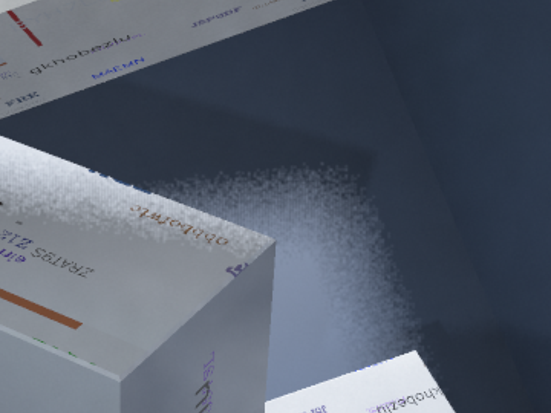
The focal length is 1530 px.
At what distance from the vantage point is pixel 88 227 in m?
0.38

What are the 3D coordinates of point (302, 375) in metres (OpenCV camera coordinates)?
(0.009, 0.054, 0.492)

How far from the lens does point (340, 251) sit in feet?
1.73

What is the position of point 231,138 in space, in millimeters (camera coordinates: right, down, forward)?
(-16, -25, 558)

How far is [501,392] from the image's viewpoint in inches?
19.55

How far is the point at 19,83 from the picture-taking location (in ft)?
1.16

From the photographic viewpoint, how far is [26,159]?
39.9cm

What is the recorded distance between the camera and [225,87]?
575 mm

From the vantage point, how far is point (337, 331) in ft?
1.66

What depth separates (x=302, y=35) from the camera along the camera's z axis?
59.9cm

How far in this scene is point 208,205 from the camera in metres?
0.54
